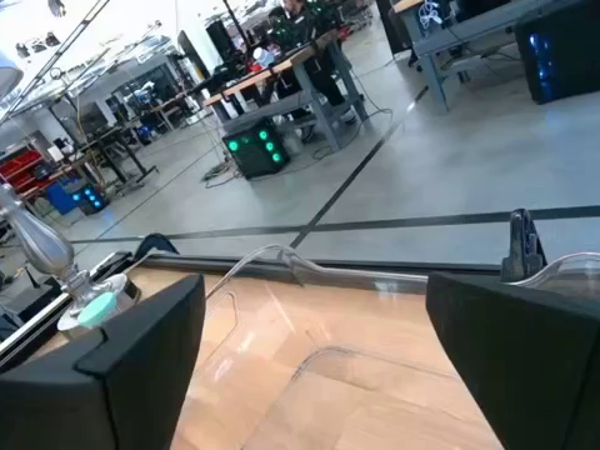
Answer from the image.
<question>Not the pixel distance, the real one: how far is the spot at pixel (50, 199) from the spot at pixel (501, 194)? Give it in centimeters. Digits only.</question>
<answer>540.6</answer>
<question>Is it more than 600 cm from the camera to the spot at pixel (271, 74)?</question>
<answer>No.</answer>
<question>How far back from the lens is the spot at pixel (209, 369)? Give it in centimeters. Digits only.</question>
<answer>39.8</answer>
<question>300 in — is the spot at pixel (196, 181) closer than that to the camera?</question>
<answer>Yes.</answer>
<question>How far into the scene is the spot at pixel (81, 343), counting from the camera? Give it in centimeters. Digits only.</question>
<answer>6.6</answer>
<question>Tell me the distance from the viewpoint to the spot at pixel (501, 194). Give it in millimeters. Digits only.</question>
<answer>1869</answer>
